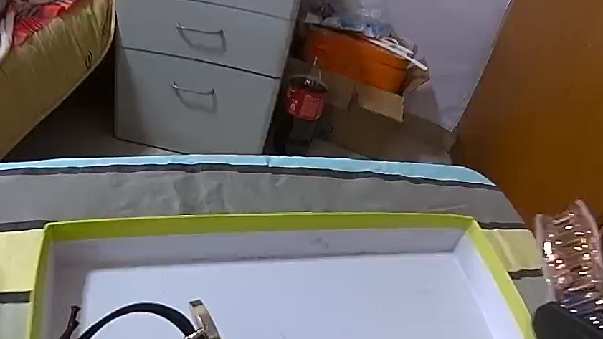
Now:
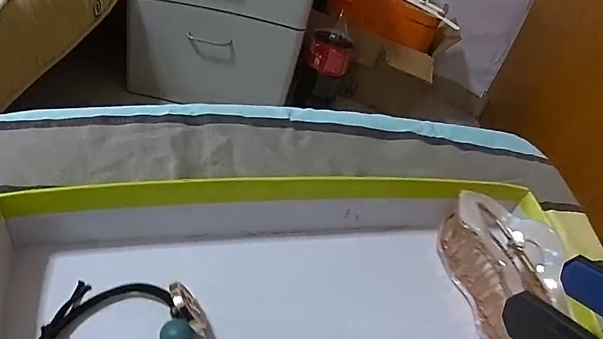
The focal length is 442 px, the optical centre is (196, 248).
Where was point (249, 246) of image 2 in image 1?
[240, 265]
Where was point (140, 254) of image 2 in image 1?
[155, 273]
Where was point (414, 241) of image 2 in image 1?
[376, 264]
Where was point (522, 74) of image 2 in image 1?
[489, 107]
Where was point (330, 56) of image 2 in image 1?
[305, 101]
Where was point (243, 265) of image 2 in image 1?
[235, 279]
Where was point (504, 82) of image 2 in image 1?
[472, 117]
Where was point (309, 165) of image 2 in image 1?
[284, 202]
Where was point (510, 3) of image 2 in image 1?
[477, 39]
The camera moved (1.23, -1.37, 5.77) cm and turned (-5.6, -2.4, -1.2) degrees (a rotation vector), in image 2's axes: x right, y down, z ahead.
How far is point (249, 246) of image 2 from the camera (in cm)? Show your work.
In image 1: (240, 265)
Lens distortion: small
With the camera's turn undone = (240, 265) rotated by (5.6, 2.4, 1.2) degrees = (259, 223)
Parallax in y = 223 - 246 = -23 px
Pixels from centre = 223 - 248 = -25 px
Depth = (focal length · move down - pixels from centre · move ahead) / parallax = (442 · (-1.37) - (-25) · 5.77) / (-23) = (-605.54 - (-144.25)) / (-23) = -461.29 / (-23) = 20.1 cm
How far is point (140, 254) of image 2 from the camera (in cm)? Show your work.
In image 1: (155, 273)
Lens distortion: small
With the camera's turn undone = (155, 273) rotated by (5.6, 2.4, 1.2) degrees = (174, 229)
Parallax in x = 174 - 140 = 34 px
Pixels from centre = 174 - 196 = -22 px
Depth = (focal length · move right - pixels from centre · move ahead) / parallax = (442 · 1.23 - (-22) · 5.77) / 34 = (543.66 - (-126.94)) / 34 = 670.6 / 34 = 19.7 cm
